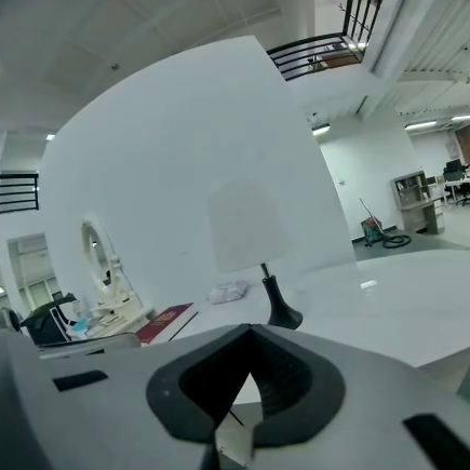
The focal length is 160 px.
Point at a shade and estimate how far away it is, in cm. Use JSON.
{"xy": [252, 228], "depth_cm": 30.4}
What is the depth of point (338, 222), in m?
0.606
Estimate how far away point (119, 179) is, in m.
0.897
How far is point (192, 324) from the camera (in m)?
0.589
